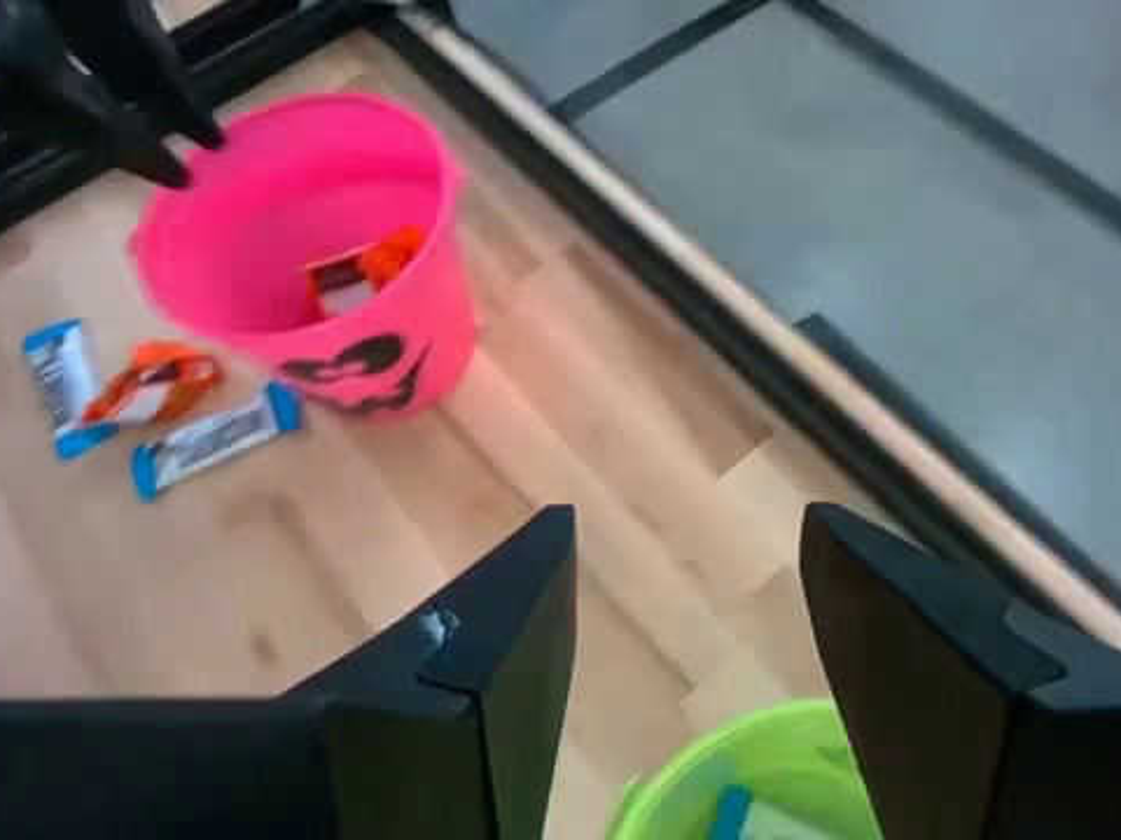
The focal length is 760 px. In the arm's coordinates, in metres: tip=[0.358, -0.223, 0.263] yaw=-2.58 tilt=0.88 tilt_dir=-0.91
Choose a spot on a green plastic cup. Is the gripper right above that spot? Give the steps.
Green plastic cup: pixel (795, 780)
Where the gripper would land: (726, 710)
Error right in the image ≈ 0.026 m
Error up in the image ≈ -0.014 m
Image right, in the arm's axes = (cos(yaw), sin(yaw)) = (cos(-2.58), sin(-2.58)) = (-0.846, -0.533)
Image up, in the arm's axes = (-sin(yaw), cos(yaw)) = (0.533, -0.846)
Move = error right · image right + error up · image up = 0.026 · (-0.846, -0.533) + (-0.014) · (0.533, -0.846) = (-0.029, -0.002) m
Target = tip + move = (0.358, -0.223) + (-0.029, -0.002) = (0.329, -0.225) m
Distance to move = √((-0.029)² + (-0.002)²) = 0.029 m
Lined up (within 0.02 m)? 0.029 ≥ 0.02, so no
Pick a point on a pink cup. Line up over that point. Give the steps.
Pink cup: pixel (332, 171)
Where the gripper would land: (726, 710)
Error right in the image ≈ -0.198 m
Error up in the image ≈ 0.278 m
Image right, in the arm's axes = (cos(yaw), sin(yaw)) = (cos(-2.58), sin(-2.58)) = (-0.846, -0.533)
Image up, in the arm's axes = (-sin(yaw), cos(yaw)) = (0.533, -0.846)
Move = error right · image right + error up · image up = -0.198 · (-0.846, -0.533) + 0.278 · (0.533, -0.846) = (0.316, -0.130) m
Target = tip + move = (0.358, -0.223) + (0.316, -0.130) = (0.674, -0.353) m
Distance to move = √(0.316² + (-0.130)²) = 0.342 m
Lined up before moving (within 0.02 m)? 0.342 ≥ 0.02, so no
